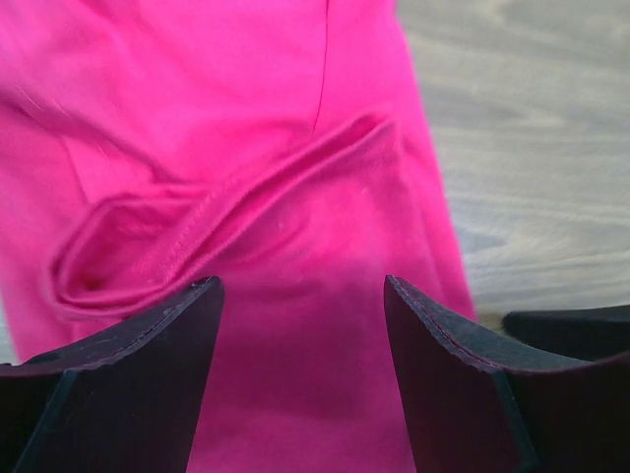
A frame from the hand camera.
TCP lateral offset to the pink-red t-shirt at (247, 118) (mm) = left 25
end effector approach offset of the pink-red t-shirt at (247, 118) (mm) = 69
